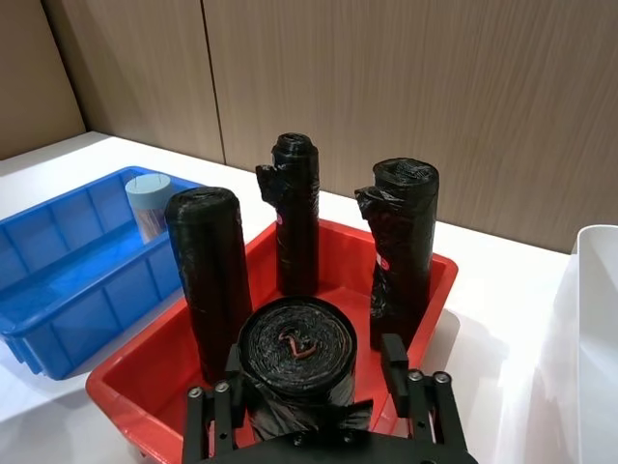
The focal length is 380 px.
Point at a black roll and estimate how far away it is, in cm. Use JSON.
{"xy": [203, 215], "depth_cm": 22.1}
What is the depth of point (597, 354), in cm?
32.7
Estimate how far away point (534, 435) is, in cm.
26.3
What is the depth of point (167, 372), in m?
0.284
